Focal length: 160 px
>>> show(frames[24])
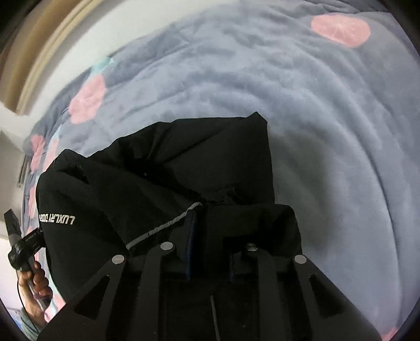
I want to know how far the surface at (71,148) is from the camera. 32.4 cm
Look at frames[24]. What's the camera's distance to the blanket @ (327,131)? 14.3 cm
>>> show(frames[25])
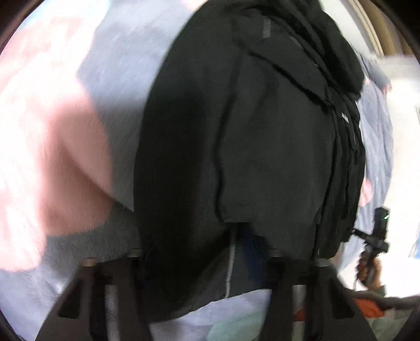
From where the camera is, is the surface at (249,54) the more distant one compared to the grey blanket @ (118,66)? Yes
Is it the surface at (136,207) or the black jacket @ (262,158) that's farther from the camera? The black jacket @ (262,158)
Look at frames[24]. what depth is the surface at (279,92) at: 17.2 cm
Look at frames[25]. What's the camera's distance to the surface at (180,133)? 9.5 cm
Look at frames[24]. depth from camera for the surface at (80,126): 34.4 cm
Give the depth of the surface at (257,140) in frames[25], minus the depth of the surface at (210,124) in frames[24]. -5.7 cm
